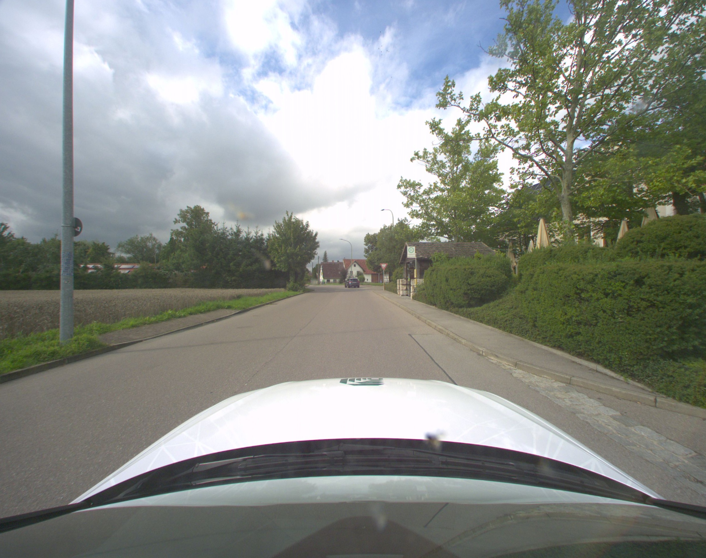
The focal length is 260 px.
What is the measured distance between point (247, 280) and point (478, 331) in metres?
32.8

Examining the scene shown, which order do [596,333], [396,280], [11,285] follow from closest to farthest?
1. [596,333]
2. [396,280]
3. [11,285]

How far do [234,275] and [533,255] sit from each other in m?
33.5

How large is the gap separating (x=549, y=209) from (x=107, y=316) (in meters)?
17.6

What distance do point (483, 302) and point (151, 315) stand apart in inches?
447

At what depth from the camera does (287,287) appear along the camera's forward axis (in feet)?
103

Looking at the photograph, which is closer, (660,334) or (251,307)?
(660,334)

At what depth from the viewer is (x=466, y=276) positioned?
8.38m

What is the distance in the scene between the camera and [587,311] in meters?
3.94

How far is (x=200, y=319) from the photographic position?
10.3 m

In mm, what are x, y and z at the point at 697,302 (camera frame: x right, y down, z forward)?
(4040, 299, 3144)

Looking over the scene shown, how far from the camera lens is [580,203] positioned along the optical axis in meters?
10.1

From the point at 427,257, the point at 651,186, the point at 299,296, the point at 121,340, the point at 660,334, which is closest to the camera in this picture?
the point at 660,334

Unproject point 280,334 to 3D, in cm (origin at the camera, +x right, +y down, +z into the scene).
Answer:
(-216, 158, 738)

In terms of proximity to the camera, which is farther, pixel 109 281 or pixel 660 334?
pixel 109 281

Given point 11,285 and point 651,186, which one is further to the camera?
point 11,285

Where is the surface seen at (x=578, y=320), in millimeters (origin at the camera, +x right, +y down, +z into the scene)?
(3426, 651, 4094)

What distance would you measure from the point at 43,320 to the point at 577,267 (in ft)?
38.8

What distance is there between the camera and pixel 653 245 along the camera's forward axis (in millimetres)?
4233

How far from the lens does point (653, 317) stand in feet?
10.5

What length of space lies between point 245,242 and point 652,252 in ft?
121

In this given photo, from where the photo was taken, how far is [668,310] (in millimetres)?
3171

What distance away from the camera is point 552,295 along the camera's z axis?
4645mm
